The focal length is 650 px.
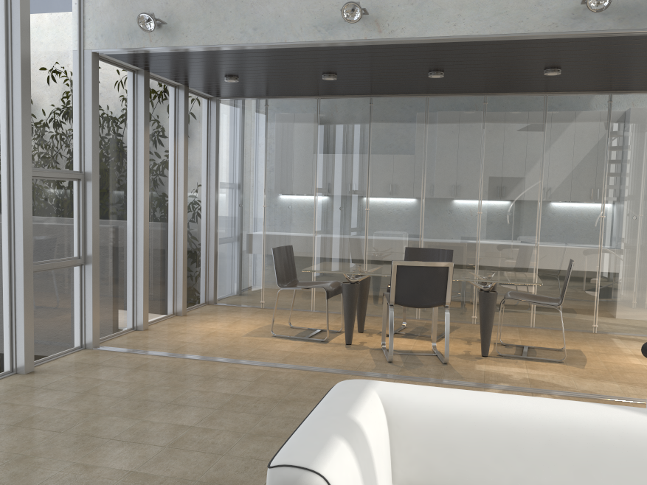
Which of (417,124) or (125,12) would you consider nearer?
(125,12)

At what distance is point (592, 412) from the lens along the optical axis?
2363 mm

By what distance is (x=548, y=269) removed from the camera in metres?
7.59

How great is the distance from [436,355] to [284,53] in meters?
3.08

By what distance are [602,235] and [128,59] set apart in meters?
5.36

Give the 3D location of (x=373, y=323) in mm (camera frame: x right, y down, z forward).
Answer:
(585, 952, 7630)

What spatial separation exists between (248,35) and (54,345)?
312 centimetres

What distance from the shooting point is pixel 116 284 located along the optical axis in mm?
6518

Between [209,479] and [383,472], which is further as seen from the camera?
[209,479]

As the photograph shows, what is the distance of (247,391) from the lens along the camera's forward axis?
484cm

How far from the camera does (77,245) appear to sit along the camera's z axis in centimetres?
587

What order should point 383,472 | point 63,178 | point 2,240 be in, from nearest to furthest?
point 383,472, point 2,240, point 63,178

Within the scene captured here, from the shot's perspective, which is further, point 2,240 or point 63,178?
point 63,178

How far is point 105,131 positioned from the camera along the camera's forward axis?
6.24m

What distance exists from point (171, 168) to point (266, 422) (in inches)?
165

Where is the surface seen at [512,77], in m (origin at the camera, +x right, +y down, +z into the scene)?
(1.88, -1.64, 6.61)

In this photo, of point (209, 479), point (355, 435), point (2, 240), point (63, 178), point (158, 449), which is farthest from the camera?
point (63, 178)

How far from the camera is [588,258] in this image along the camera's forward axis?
7451 millimetres

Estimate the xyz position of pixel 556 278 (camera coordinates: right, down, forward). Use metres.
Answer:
(2.68, 0.41, 7.57)

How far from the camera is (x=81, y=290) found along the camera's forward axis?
5943 millimetres

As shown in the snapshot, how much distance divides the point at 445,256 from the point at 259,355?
8.14 feet

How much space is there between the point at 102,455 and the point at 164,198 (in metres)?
4.27

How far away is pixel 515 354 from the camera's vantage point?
20.7ft
